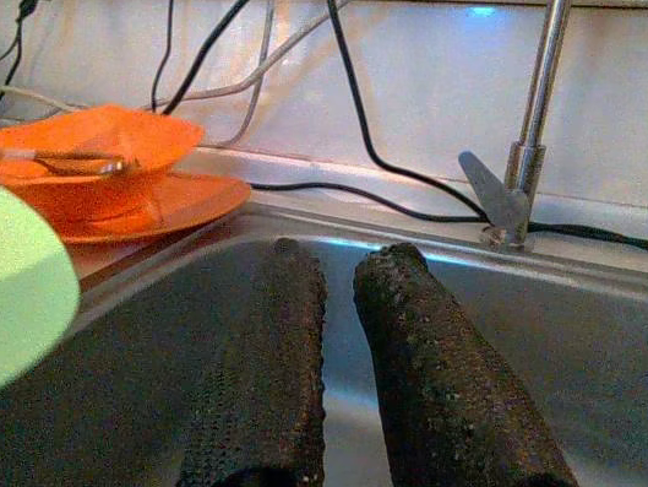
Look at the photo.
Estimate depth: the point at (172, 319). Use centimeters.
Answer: about 36.4 cm
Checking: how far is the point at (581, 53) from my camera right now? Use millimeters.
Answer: about 417 mm
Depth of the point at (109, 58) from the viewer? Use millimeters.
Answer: about 567 mm
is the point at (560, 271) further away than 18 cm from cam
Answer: yes
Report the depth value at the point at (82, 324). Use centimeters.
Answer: about 28.3 cm
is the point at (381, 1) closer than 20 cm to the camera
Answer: no
